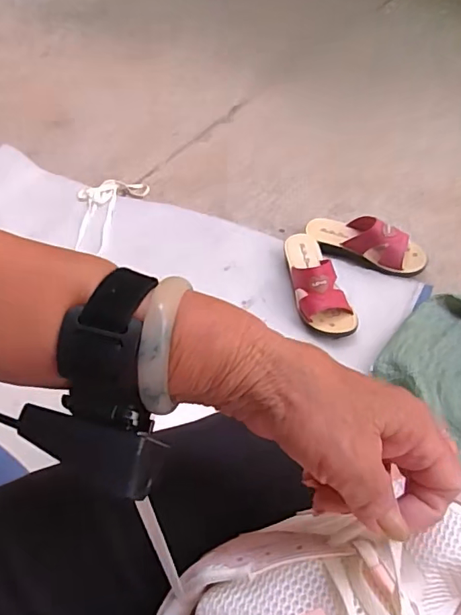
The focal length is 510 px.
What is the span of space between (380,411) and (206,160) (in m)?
1.062

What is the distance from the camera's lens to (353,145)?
1.199m

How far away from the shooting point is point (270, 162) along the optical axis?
1171 mm

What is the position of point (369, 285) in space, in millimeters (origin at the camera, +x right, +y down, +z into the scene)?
(256, -38, 938)

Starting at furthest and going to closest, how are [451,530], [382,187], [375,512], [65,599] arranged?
[382,187] > [65,599] > [451,530] > [375,512]

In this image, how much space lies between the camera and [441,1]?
1606mm

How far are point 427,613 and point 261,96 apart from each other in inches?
51.21

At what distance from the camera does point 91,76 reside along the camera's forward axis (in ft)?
5.047

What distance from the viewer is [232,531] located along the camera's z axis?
0.303m

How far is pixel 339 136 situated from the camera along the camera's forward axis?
1.225 meters

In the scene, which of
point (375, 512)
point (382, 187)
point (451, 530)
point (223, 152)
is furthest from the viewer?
point (223, 152)

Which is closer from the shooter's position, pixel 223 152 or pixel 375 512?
pixel 375 512

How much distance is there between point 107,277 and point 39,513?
18.3 centimetres

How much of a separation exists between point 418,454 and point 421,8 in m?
1.776

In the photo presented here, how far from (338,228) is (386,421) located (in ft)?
2.684

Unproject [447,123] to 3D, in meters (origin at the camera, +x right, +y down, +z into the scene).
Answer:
(0.509, -0.429, 1.213)

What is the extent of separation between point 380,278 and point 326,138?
0.448 metres

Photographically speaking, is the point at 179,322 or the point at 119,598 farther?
the point at 119,598

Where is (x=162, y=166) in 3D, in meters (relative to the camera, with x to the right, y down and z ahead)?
(-0.155, -0.323, 1.207)

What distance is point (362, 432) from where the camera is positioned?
20.6 centimetres

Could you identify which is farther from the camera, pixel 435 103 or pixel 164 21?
pixel 164 21

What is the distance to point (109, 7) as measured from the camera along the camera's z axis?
1794mm

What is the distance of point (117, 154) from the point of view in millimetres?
1289
